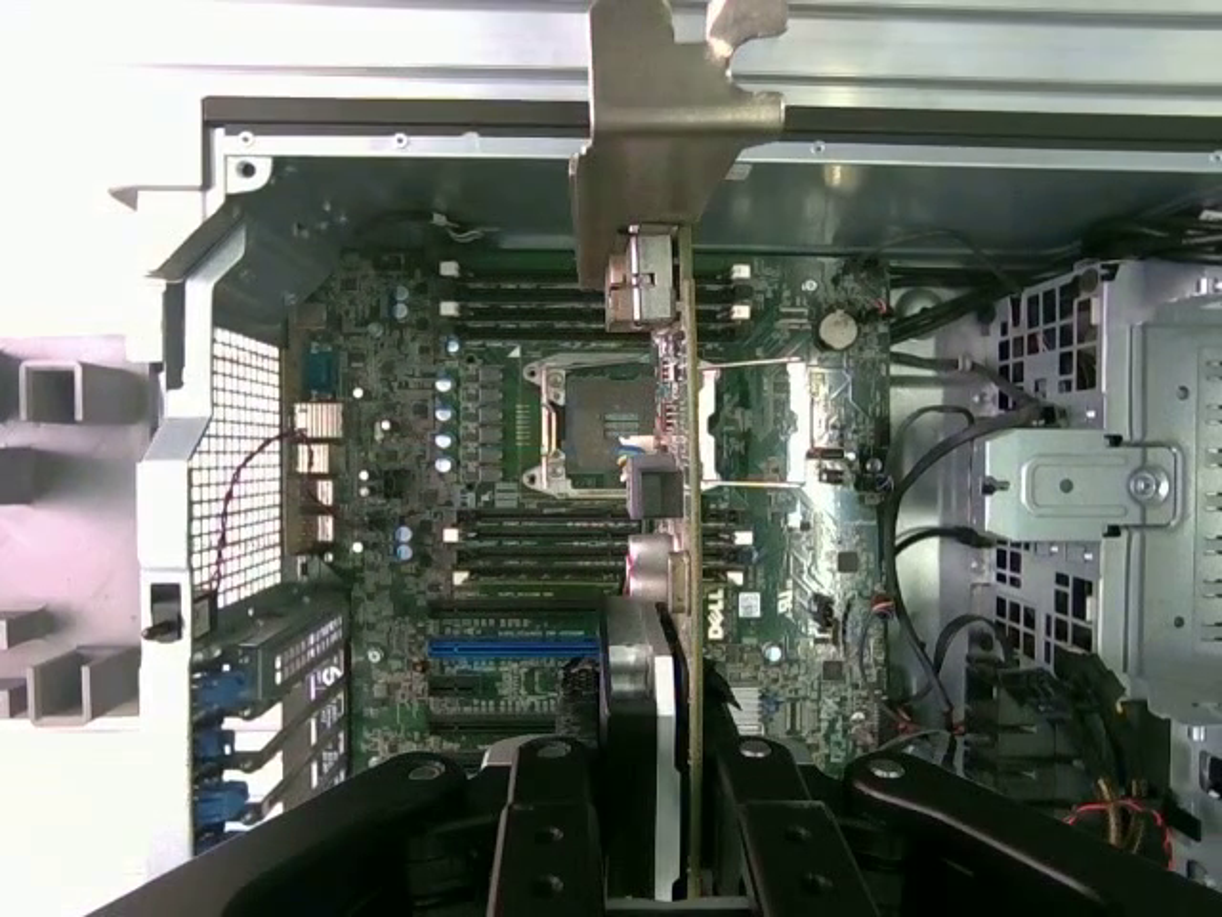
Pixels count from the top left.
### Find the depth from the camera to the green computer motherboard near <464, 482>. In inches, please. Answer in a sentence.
It's about 15 inches away.

